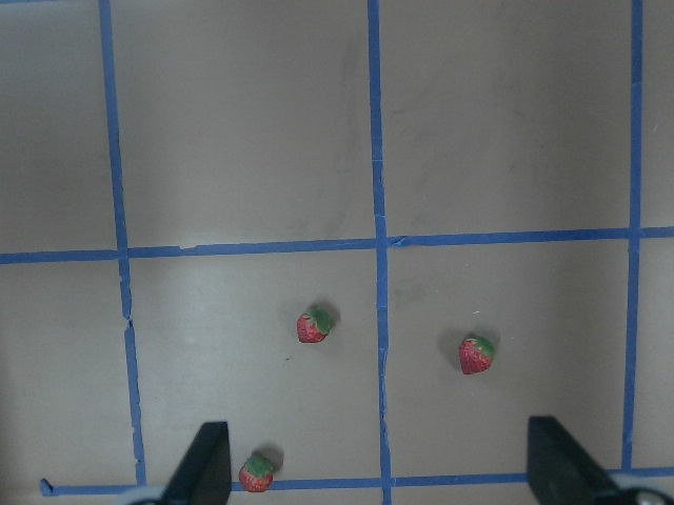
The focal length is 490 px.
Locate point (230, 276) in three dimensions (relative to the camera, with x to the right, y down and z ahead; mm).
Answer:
(-103, 21, 464)

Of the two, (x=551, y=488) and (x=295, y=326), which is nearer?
(x=551, y=488)

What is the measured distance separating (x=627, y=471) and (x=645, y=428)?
1.85 inches

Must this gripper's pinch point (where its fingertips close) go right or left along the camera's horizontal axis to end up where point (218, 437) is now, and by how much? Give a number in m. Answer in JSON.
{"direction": "left", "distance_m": 0.045}

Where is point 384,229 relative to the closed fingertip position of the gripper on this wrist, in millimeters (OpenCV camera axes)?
(31, -81, 298)

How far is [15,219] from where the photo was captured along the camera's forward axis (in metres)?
0.460

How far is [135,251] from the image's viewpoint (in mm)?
461

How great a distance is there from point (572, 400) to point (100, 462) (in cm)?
46.4

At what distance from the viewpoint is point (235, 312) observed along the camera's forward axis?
467 millimetres

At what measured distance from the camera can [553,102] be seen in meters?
0.446

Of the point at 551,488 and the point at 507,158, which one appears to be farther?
the point at 507,158

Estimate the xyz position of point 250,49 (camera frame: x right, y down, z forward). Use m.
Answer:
(-0.080, -0.186, 0.444)

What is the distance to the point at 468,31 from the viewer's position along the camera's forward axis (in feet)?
1.445

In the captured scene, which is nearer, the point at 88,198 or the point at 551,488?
the point at 551,488

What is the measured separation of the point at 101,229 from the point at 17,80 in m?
0.157

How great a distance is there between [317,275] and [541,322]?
21.8 centimetres

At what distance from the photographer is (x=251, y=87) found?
1.467 ft

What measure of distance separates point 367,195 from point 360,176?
0.061 feet

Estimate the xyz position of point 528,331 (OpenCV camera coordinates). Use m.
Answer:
(0.181, 0.074, 0.466)

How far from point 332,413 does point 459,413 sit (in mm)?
124

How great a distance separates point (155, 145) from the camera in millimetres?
453

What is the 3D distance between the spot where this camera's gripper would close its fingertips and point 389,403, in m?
0.328

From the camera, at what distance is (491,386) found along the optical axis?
472 millimetres

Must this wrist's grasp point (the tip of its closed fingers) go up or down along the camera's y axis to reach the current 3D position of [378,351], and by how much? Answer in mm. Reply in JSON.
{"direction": "down", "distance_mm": 36}

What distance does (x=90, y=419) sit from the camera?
474 millimetres
